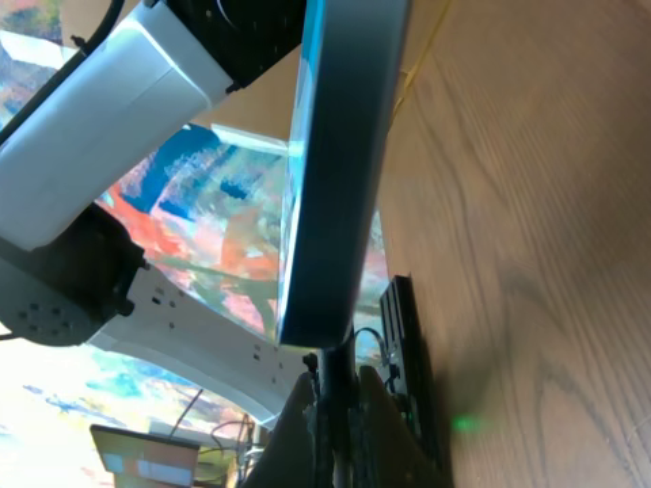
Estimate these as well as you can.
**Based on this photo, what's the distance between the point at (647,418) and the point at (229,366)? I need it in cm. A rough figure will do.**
30 cm

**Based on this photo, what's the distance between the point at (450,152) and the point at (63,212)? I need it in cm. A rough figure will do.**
46 cm

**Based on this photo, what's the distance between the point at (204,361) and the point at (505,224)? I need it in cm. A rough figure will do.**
31 cm

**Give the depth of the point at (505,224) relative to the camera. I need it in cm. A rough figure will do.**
43 cm

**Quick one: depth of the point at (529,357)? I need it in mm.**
358 mm

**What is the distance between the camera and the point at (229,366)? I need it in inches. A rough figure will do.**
15 in

